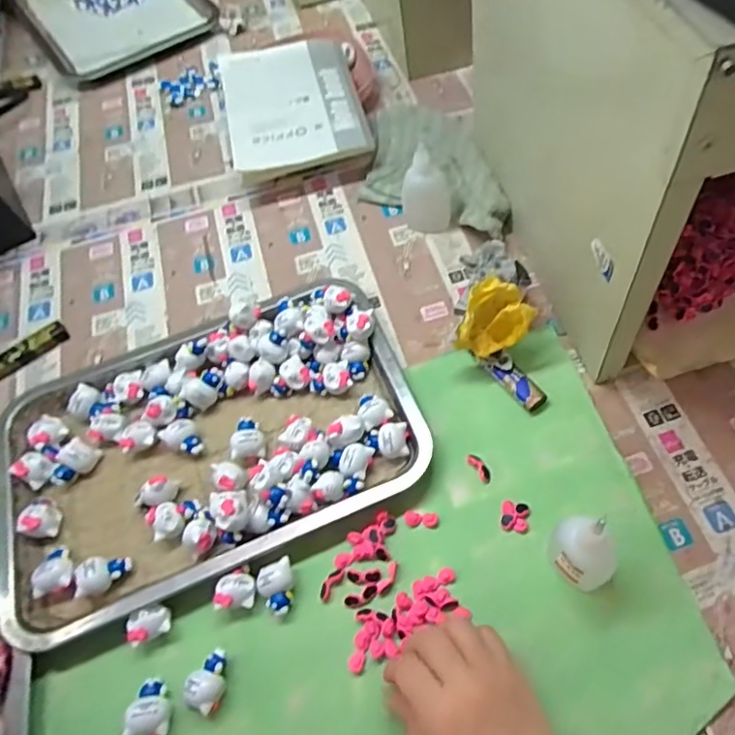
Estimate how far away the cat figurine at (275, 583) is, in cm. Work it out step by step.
Edge pixels: (281, 557), (281, 617)
Actual size ≈ 4.1 cm
Apparent size = 617 - 557 = 60 px
Focal length ≈ 570 px
Depth = focal length · actual size / apparent size = 570 · 4.1 / 60 = 39.0 cm
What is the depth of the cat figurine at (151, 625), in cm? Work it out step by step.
Edge pixels: (125, 634), (171, 614)
Actual size ≈ 3.4 cm
Apparent size = √((171 - 125)² + (634 - 614)²) = 50 px
Depth = focal length · actual size / apparent size = 570 · 3.4 / 50 = 38.8 cm
